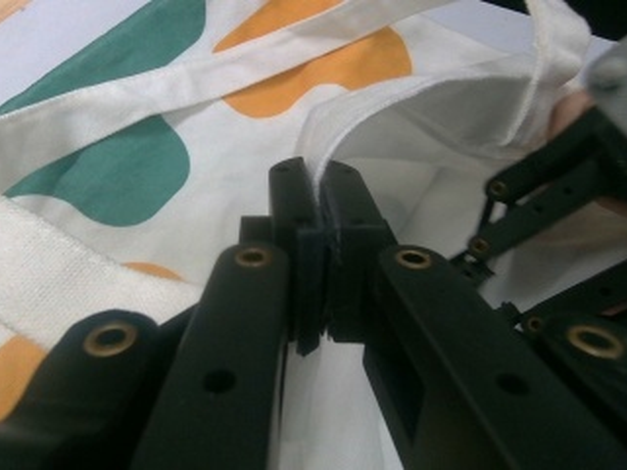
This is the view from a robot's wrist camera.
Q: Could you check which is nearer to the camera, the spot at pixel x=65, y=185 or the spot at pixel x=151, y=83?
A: The spot at pixel x=65, y=185, I think.
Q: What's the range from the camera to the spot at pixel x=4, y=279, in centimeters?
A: It's about 11.4 centimetres away.
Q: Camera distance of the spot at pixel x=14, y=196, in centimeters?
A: Looks like 16.2 centimetres.
